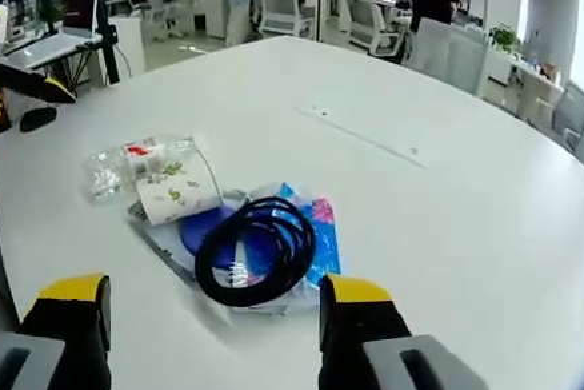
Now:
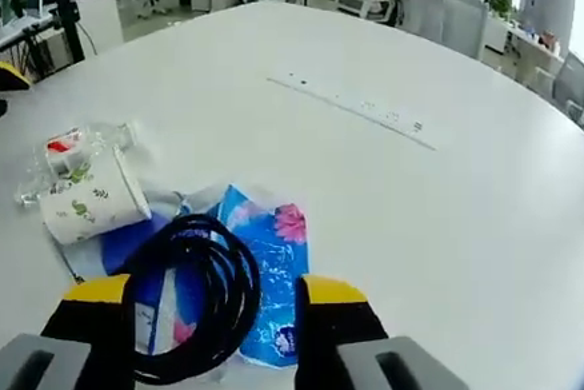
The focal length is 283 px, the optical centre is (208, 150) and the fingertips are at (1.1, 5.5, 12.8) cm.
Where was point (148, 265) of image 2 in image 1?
[224, 240]
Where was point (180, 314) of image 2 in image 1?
[252, 270]
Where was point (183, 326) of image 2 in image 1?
[253, 277]
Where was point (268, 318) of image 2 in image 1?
[316, 268]
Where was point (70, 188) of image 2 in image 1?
[166, 180]
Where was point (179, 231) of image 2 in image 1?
[251, 212]
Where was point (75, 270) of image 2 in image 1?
[160, 245]
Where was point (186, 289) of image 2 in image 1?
[256, 251]
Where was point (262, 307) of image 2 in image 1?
[313, 259]
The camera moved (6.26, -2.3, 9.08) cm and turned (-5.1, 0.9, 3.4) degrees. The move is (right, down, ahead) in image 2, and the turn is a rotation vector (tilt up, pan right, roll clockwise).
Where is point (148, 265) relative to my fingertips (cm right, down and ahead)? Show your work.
Same point in image 1: (224, 240)
Lens distortion: too large to triangulate
Estimated depth ~ 18.6 cm
Right of the camera ~ -4.3 cm
Down from the camera ~ 8.1 cm
Offset = (right, down, depth) - fingertips = (-4.3, 8.1, 18.6) - (1.1, 5.5, 12.8) = (-5.4, 2.6, 5.8) cm
Is that point where the fingertips would close? no
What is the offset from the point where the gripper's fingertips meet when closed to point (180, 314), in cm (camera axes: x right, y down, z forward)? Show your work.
Same point in image 1: (252, 270)
Lens distortion: too large to triangulate
Estimated depth ~ 16.8 cm
Right of the camera ~ -1.9 cm
Down from the camera ~ 11.1 cm
Offset = (right, down, depth) - fingertips = (-1.9, 11.1, 16.8) - (1.1, 5.5, 12.8) = (-3.0, 5.6, 4.0) cm
Is that point where the fingertips would close? no
